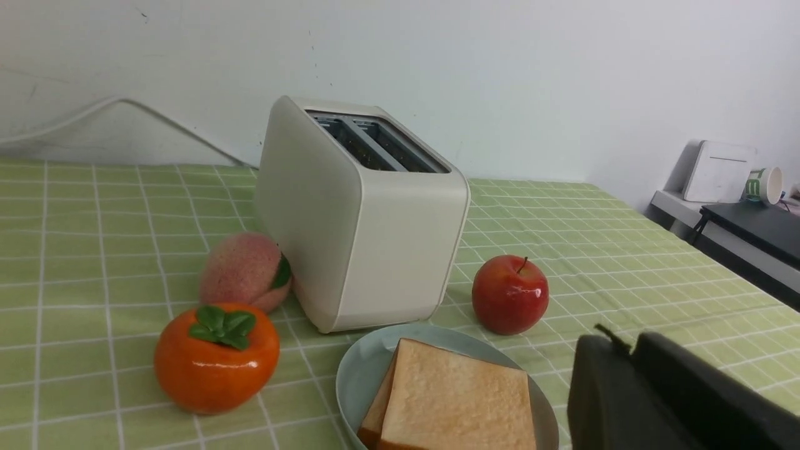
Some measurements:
<question>Ranking the toast at x=459, y=397 and the apple at x=509, y=285 by distance from the camera, which comes out farther?
[A] the toast
[B] the apple</question>
<answer>B</answer>
<question>Ignore everything else; how wide is the apple at x=509, y=285?
[A] 0.145 m
[B] 0.076 m</question>
<answer>B</answer>
